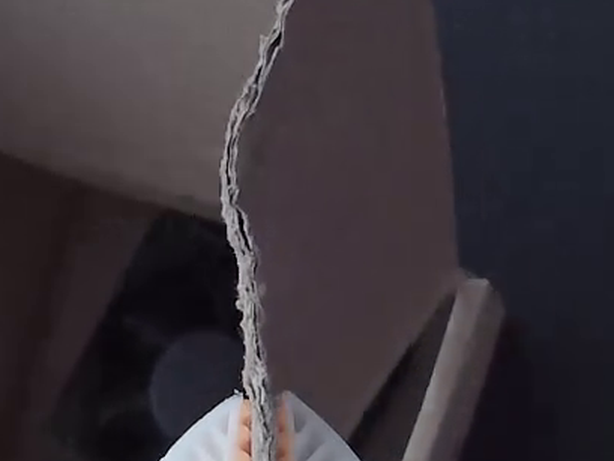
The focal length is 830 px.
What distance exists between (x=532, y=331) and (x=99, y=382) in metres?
0.149

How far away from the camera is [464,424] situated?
0.828 ft

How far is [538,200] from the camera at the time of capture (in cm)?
27.2

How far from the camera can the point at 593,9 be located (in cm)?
27.8

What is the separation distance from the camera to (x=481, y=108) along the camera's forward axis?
0.933ft

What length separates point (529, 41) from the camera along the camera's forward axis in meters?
0.283

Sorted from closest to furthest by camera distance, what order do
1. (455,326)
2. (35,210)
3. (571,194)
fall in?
(455,326) < (571,194) < (35,210)

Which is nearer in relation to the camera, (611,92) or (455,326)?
(455,326)

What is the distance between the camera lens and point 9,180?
0.952 feet

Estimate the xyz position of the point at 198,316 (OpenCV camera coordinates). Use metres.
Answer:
(-0.035, 0.028, 0.271)

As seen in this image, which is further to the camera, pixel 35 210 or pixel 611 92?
pixel 35 210

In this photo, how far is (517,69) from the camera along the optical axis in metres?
0.283

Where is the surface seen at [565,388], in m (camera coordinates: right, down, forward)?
(0.086, 0.051, 0.257)

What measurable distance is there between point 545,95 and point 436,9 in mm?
54

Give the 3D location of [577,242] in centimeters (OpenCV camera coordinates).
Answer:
(9.1, 0.3, 26.5)

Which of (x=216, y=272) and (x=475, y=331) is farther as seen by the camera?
(x=216, y=272)

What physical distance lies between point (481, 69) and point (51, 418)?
199 millimetres

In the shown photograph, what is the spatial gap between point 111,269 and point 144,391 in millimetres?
62

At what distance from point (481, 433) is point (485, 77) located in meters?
0.124

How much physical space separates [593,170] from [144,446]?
18.0 centimetres

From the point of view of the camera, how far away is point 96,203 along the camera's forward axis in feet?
1.054

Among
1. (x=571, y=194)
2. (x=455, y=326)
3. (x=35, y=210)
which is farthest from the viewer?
(x=35, y=210)

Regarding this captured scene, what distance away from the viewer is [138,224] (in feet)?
1.031
